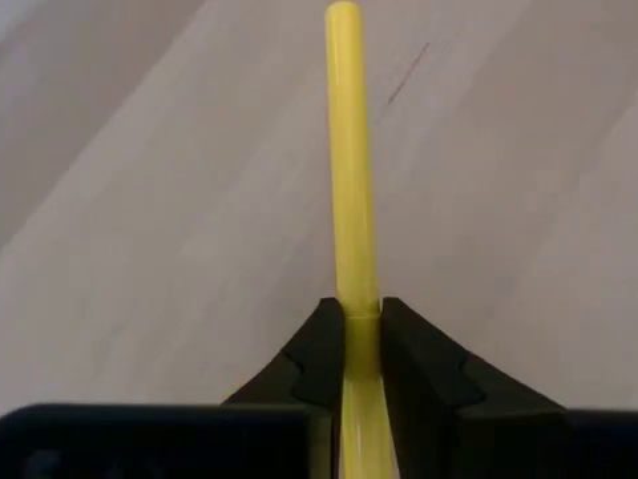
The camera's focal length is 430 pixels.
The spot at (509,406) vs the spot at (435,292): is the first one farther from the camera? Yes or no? No
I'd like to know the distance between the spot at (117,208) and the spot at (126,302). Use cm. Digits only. 3.1
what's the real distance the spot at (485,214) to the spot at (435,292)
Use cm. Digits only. 3.1
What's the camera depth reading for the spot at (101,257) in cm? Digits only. 13.8
